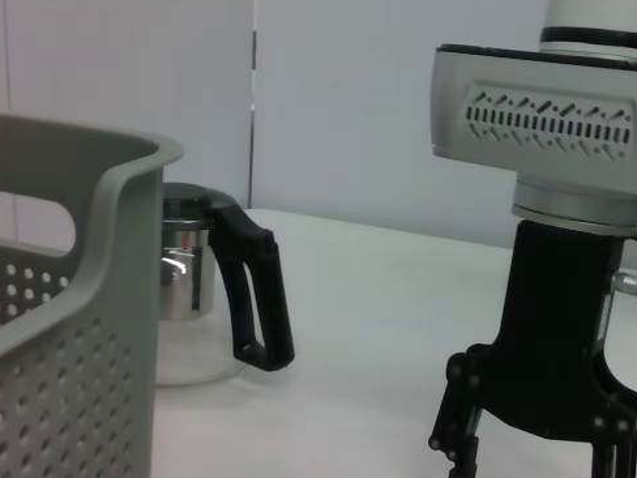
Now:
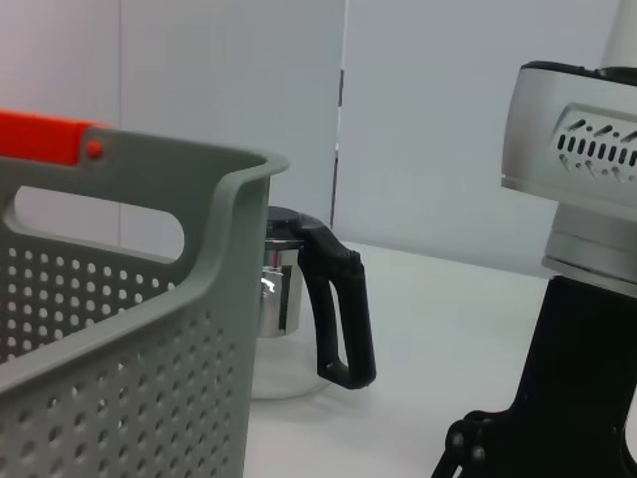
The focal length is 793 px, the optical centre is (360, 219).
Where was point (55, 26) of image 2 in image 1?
out of view
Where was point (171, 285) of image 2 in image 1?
[64, 280]
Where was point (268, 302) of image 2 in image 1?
[179, 284]
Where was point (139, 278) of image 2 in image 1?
[28, 273]
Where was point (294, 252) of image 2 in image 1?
[204, 233]
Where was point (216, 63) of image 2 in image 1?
[115, 28]
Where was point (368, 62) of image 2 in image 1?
[281, 23]
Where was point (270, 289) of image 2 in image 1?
[182, 270]
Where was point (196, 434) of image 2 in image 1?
[91, 447]
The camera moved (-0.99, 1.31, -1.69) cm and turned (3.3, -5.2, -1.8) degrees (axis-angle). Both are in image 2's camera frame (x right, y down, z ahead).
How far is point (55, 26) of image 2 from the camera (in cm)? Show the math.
In image 1: out of view, so can't triangulate
Estimated depth ≈ 53.6 cm
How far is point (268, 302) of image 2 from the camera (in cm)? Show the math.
In image 1: (179, 284)
Lens distortion: small
With the camera's turn undone = (179, 284) rotated by (-3.3, 5.2, 1.8) degrees = (250, 324)
Disparity in y = 324 - 302 = 22 px
Pixels from centre = 324 - 219 = 105 px
Depth = (focal length × move down - pixels from centre × move ahead) / disparity = (793 × 1.31 - 105 × (-1.69)) / 22 = (1038.83 - (-177.45)) / 22 = 1216.28 / 22 = 55.3 cm
